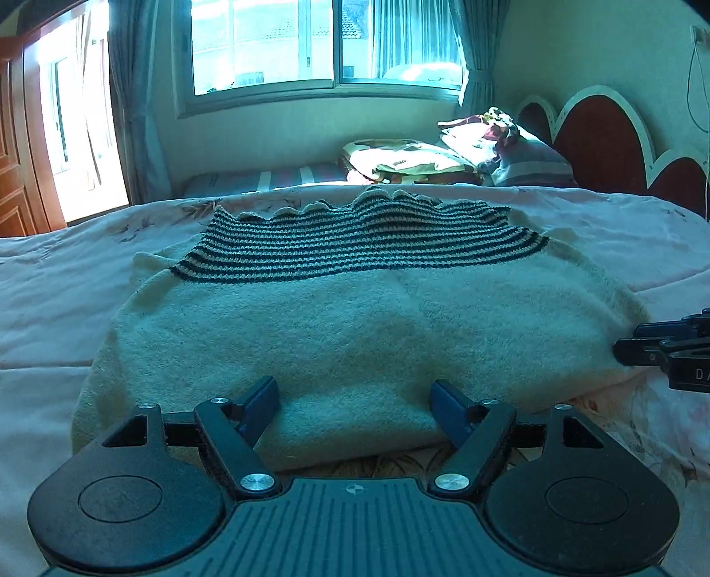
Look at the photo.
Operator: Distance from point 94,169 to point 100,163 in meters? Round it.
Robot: 0.1
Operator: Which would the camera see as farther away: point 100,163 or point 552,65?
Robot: point 100,163
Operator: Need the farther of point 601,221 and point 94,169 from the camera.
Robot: point 94,169
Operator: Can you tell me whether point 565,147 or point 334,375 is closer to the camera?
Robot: point 334,375
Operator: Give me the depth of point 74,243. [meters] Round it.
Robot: 0.3
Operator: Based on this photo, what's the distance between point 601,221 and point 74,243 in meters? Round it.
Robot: 0.8
